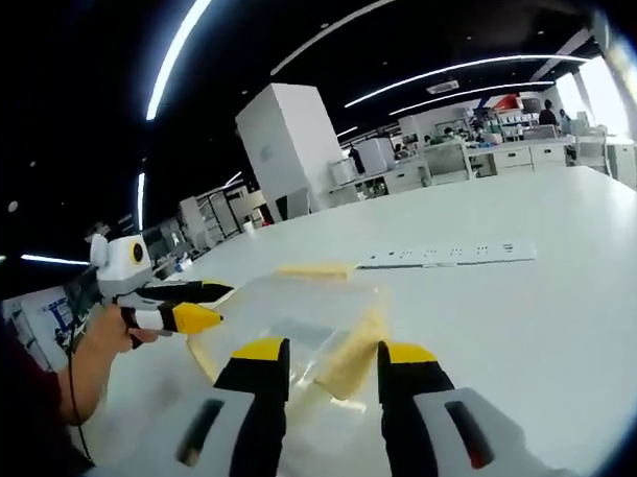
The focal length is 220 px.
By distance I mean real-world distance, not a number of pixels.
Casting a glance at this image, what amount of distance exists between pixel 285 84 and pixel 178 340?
3580 mm

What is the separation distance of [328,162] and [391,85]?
2890mm

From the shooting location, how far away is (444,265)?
269 mm

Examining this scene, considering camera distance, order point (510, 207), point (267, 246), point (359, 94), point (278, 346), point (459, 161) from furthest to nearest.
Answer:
point (359, 94), point (459, 161), point (267, 246), point (510, 207), point (278, 346)

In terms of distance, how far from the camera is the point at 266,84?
2.745 metres

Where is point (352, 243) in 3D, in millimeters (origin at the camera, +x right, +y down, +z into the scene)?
(79, 12, 508)

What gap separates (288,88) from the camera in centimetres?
279.9

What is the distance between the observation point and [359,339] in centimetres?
11.8

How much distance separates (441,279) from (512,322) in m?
0.120

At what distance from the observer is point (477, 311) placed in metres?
0.168

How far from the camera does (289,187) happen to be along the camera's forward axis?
10.158 feet

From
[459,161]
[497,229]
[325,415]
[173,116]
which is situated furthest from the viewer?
[173,116]

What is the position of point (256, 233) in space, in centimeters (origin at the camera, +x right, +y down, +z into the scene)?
(-43.3, -3.8, 149.3)

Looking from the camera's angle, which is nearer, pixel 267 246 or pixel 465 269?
pixel 465 269

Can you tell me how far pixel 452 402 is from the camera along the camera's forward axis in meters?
0.055

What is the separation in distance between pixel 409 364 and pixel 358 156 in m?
2.881

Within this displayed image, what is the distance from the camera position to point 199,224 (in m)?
6.934

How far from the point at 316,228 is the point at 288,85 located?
311.9 centimetres

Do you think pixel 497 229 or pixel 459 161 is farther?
pixel 459 161

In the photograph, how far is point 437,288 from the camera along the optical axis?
0.768ft

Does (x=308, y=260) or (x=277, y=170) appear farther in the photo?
(x=277, y=170)

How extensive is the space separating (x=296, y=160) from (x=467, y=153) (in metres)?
2.116

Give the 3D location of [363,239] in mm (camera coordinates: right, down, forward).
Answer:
(105, 2, 502)
